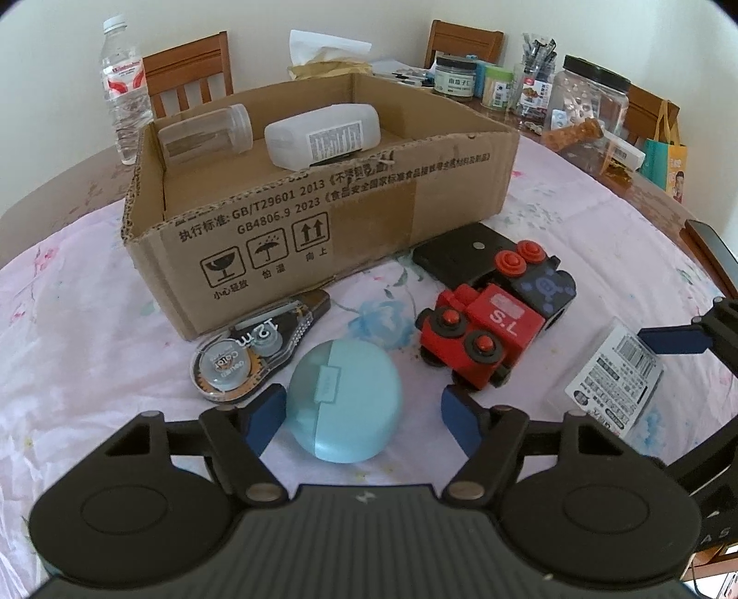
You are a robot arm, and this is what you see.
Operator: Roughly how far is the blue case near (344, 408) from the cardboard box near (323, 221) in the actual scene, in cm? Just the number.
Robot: 9.4
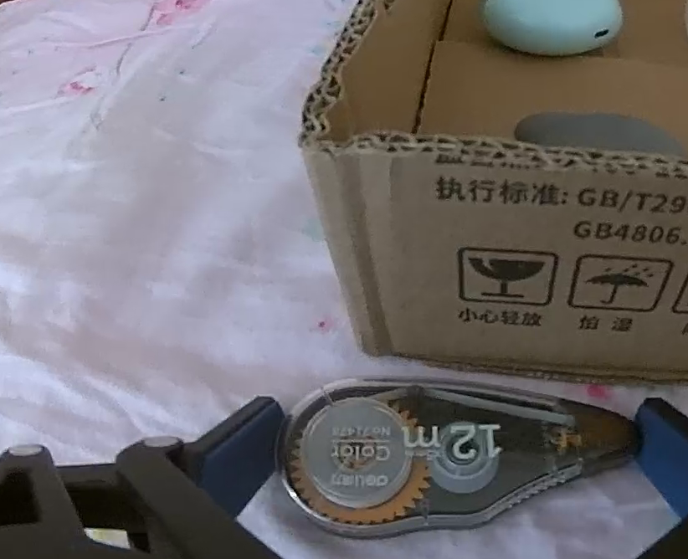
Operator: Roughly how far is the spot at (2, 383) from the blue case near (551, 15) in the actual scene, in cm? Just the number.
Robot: 22.6
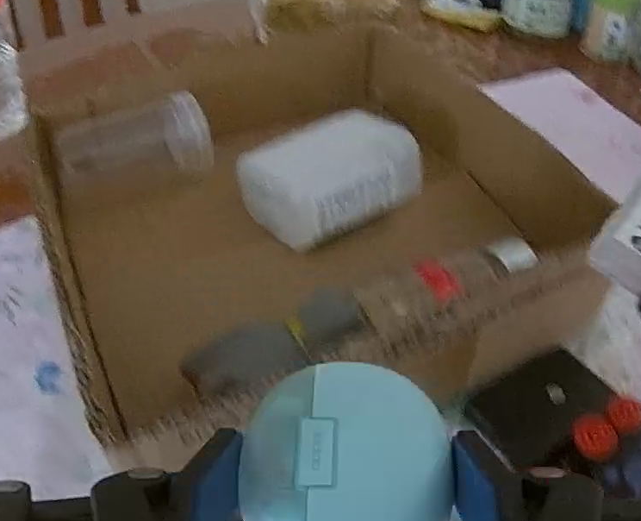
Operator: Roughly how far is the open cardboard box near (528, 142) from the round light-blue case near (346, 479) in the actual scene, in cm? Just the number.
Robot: 25.8
